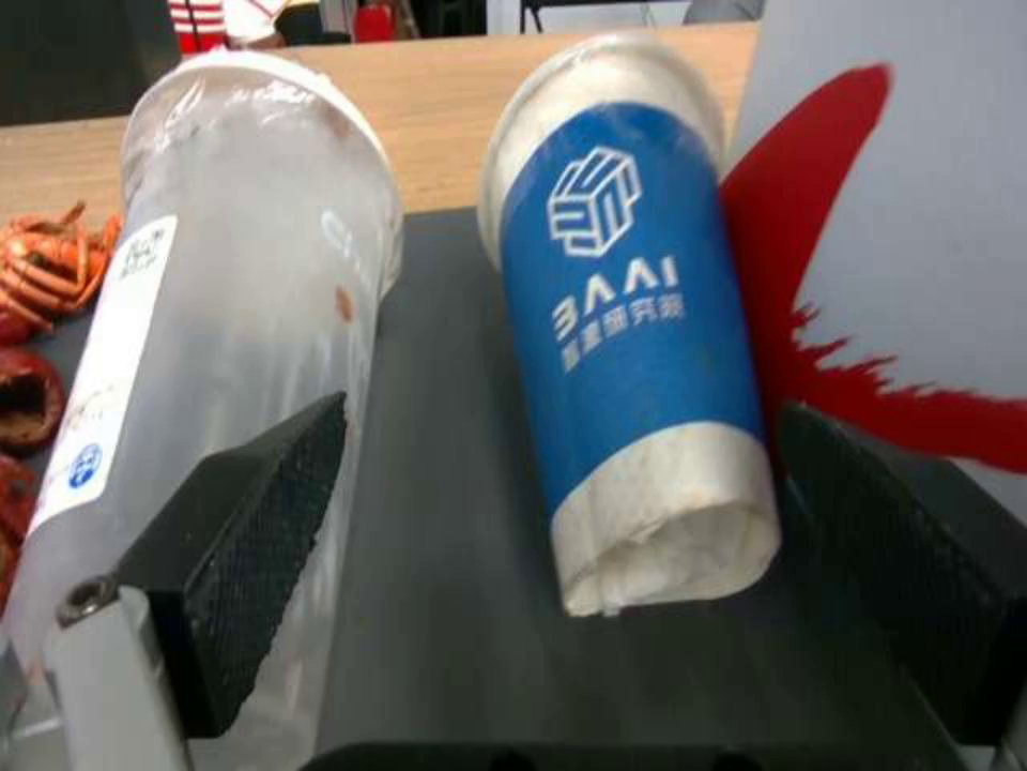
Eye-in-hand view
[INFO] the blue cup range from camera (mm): 128
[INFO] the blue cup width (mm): 65
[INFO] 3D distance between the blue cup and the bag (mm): 61
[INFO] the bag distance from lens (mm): 108
